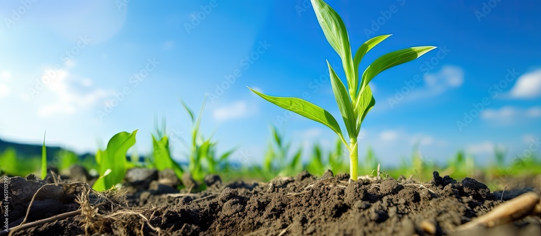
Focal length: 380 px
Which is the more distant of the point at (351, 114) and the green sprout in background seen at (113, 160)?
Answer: That would be the green sprout in background seen at (113, 160).
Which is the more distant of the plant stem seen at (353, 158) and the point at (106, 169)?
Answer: That would be the point at (106, 169).
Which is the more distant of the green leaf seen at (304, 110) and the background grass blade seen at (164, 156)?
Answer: That would be the background grass blade.
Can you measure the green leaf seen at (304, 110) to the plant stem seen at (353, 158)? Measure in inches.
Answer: My estimate is 1.8 in.
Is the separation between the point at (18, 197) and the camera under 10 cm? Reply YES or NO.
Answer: NO.
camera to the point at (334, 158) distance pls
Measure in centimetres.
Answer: I'd say 55.7 cm.
